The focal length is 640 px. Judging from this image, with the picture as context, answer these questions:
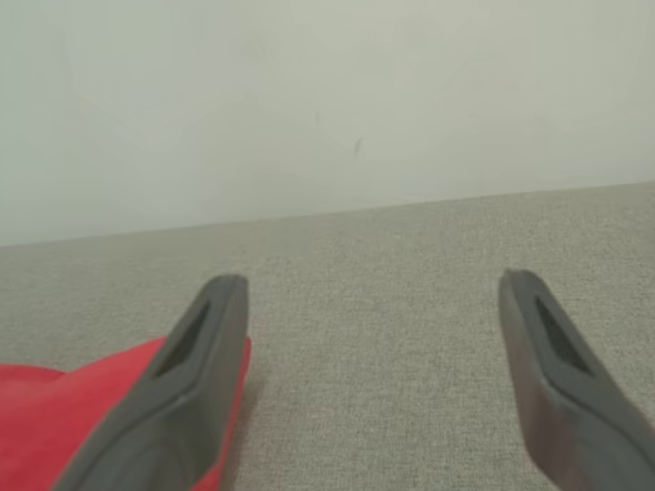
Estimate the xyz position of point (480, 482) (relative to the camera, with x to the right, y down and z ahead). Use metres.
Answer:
(0.058, 0.090, 0.230)

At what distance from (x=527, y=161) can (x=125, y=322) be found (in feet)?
1.346

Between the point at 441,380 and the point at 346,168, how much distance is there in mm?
399

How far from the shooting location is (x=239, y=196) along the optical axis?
0.692 meters

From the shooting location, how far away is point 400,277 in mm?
370

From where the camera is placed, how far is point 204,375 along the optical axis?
0.088 meters

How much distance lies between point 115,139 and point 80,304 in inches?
12.31

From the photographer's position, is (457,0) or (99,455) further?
(457,0)

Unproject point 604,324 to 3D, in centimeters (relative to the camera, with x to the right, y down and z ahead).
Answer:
(13.5, 3.8, 29.4)

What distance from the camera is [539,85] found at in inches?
22.79

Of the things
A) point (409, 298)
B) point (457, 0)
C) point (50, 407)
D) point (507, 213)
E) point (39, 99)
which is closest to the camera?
point (50, 407)

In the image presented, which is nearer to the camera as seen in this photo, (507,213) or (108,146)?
(507,213)

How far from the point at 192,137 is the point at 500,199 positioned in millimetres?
348

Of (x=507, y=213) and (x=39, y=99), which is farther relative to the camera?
(x=39, y=99)

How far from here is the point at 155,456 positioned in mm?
76

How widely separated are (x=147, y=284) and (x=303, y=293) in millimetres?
119

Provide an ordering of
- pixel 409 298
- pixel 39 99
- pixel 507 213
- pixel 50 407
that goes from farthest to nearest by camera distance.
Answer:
1. pixel 39 99
2. pixel 507 213
3. pixel 409 298
4. pixel 50 407

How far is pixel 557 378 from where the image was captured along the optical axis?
8.2 cm

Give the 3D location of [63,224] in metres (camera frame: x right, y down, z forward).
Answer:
(-0.299, -0.023, 0.750)

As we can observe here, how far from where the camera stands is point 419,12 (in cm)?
57.3

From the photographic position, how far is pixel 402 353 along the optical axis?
1.002 ft

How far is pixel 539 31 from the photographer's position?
55.9cm

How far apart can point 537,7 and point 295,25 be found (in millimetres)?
220
